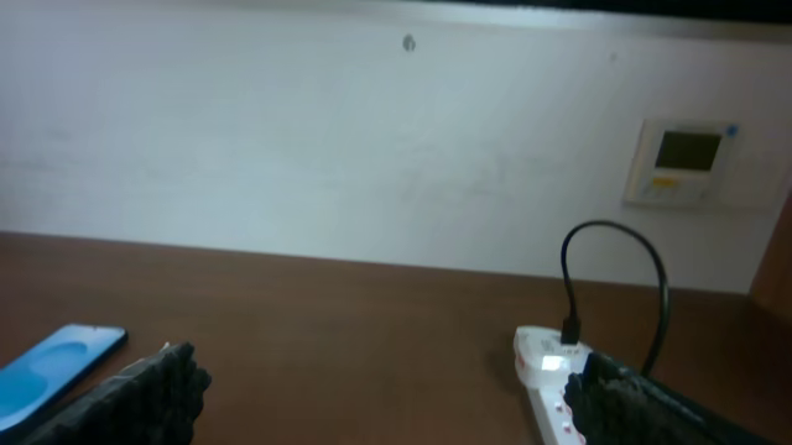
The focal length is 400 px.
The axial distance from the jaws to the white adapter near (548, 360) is 8.3 inches.
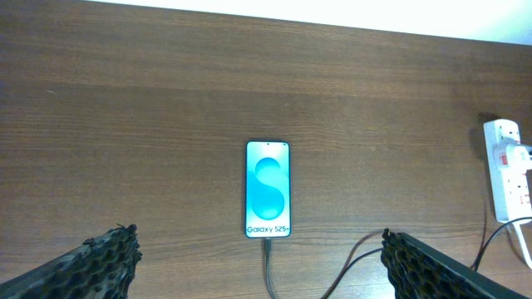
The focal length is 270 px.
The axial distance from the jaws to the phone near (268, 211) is 11.1 inches.
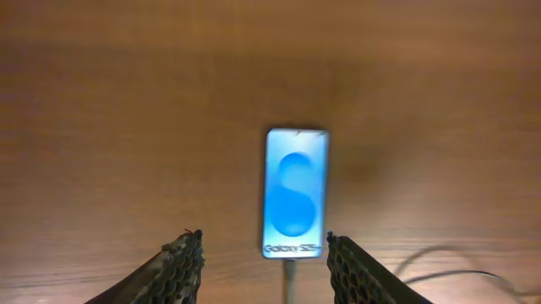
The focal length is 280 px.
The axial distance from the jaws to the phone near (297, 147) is 8.8 inches.
